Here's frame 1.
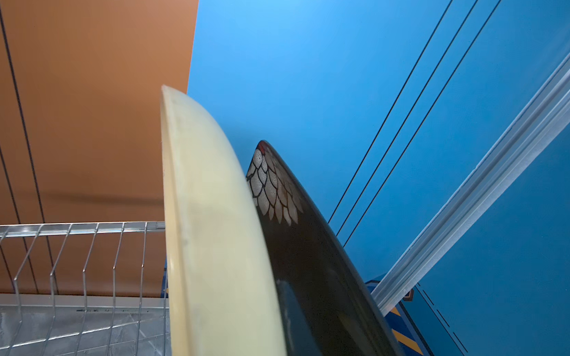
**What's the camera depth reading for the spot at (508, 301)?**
489 millimetres

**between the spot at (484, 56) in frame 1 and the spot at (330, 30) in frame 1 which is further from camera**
the spot at (484, 56) in frame 1

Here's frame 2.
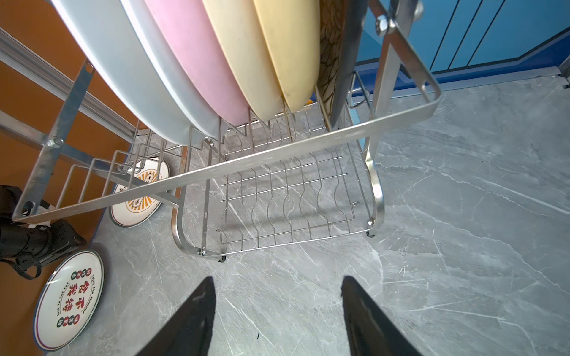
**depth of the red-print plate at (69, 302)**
494 millimetres

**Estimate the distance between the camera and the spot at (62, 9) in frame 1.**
220 millimetres

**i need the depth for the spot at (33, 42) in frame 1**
228 millimetres

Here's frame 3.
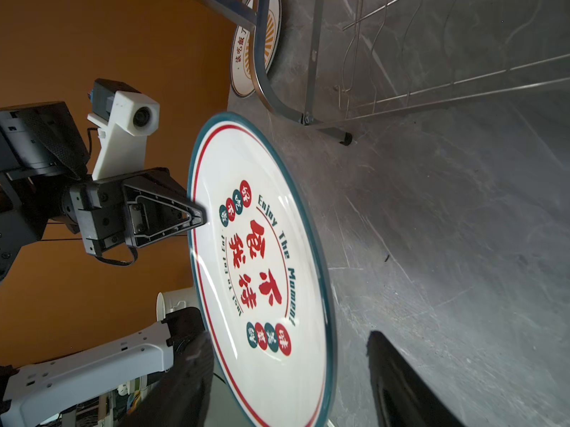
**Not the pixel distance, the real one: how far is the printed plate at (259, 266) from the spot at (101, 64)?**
616 millimetres

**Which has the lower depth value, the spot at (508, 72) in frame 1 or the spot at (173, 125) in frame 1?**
the spot at (173, 125) in frame 1

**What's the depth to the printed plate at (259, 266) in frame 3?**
169 millimetres

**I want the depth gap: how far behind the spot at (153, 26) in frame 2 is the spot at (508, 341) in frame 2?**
196 millimetres

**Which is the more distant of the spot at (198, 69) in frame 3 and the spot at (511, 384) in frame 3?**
the spot at (198, 69) in frame 3

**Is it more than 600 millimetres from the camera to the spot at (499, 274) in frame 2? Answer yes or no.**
no

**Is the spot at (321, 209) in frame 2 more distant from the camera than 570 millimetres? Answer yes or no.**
no

